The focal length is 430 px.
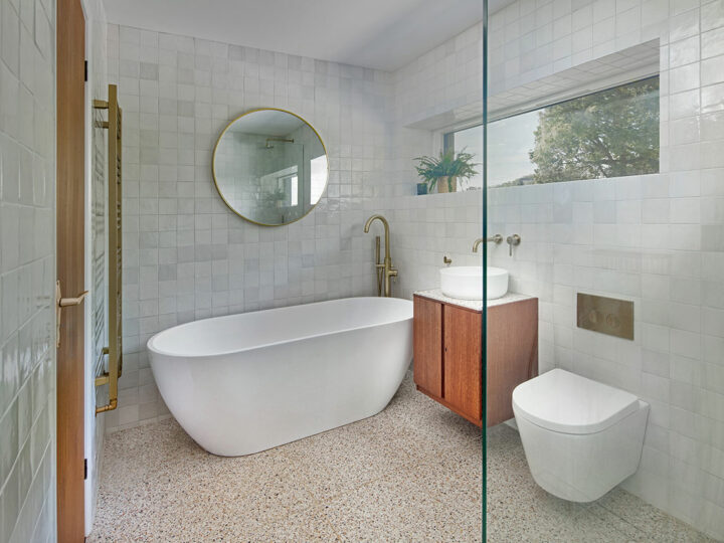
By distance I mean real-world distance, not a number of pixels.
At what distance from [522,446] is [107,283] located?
2.61 m

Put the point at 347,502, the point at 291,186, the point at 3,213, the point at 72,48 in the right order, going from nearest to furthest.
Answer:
1. the point at 3,213
2. the point at 72,48
3. the point at 347,502
4. the point at 291,186

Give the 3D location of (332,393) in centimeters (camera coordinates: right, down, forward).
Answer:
(-17, 73, 257)

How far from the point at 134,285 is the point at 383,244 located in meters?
1.88

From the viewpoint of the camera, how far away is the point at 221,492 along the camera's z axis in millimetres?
2085

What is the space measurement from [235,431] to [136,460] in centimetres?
60

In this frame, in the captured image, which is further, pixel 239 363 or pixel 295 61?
pixel 295 61

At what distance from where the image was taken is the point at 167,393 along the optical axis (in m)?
2.23

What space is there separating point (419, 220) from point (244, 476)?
6.93ft

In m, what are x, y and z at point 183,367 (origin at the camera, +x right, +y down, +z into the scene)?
(-0.87, 0.47, 2.14)

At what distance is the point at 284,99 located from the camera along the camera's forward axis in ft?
10.5

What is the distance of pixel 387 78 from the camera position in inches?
142

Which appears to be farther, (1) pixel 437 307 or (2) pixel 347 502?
(1) pixel 437 307

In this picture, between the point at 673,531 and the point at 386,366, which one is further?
the point at 386,366

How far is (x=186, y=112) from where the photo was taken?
2875 millimetres

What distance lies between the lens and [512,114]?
3.03ft

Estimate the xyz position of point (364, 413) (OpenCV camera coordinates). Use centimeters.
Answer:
(2, 91, 276)

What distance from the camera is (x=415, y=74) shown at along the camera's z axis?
3373mm

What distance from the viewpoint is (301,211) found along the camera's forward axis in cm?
328

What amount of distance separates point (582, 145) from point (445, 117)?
2.54 m

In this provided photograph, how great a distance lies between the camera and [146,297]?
282 cm

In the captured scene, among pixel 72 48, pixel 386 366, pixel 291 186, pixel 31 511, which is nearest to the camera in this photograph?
pixel 31 511

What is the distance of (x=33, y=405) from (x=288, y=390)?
162cm
